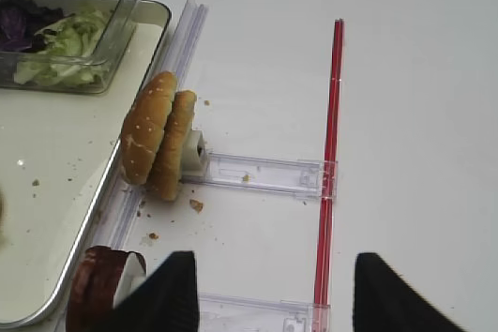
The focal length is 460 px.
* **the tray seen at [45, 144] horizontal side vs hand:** left
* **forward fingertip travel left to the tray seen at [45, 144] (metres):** 0.29
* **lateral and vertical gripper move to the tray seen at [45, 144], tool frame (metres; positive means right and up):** -0.21, -0.07
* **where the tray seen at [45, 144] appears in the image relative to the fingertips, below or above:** above
